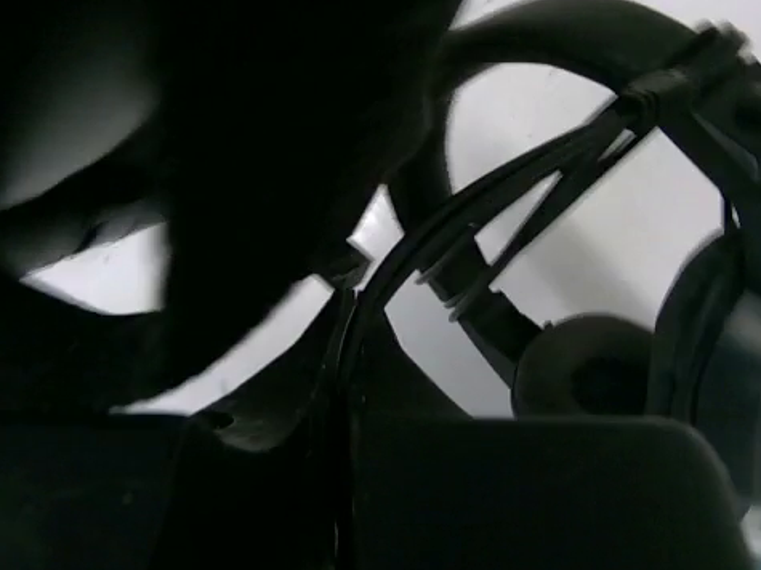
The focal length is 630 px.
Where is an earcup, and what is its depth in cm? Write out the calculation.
Location: (697, 301)
Edges: (661, 311), (718, 331)
Apparent size = sqrt((718 - 661)^2 + (331 - 311)^2) = 60 px
Physical size: about 1.7 cm
Depth = focal length * physical size / apparent size = 630 * 1.7 / 60 = 17.9 cm
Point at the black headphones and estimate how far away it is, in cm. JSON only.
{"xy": [758, 349], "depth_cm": 16.8}
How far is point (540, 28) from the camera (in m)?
0.172
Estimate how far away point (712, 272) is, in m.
0.173
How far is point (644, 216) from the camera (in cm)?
39.0
